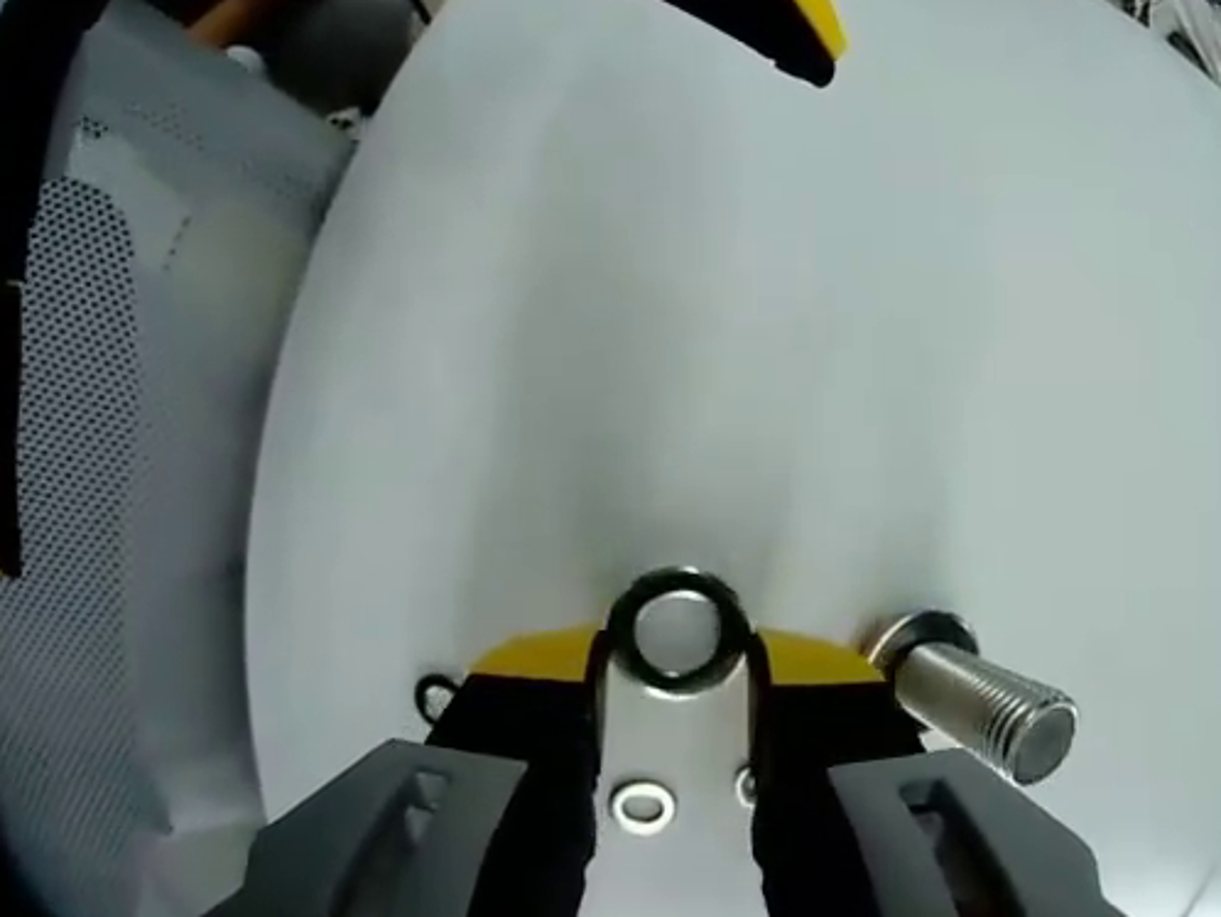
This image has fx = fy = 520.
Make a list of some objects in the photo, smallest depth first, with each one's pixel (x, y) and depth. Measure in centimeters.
silver threaded bolt: [1021, 726], 6.0 cm
small silver washer: [641, 807], 11.5 cm

